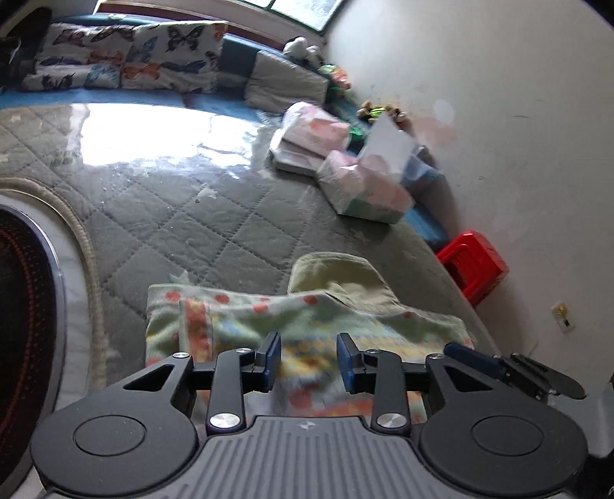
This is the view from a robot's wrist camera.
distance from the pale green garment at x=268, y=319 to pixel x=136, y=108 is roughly 37.6cm
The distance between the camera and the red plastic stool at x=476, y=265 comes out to 118.3cm.
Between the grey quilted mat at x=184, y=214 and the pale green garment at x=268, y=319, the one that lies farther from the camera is the grey quilted mat.
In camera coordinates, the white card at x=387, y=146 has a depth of 36.9cm.
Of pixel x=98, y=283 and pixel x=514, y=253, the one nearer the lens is pixel x=98, y=283.
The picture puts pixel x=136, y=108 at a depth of 31.2cm.
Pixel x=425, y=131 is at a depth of 163.8cm.
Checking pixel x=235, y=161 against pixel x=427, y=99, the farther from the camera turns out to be pixel x=427, y=99.
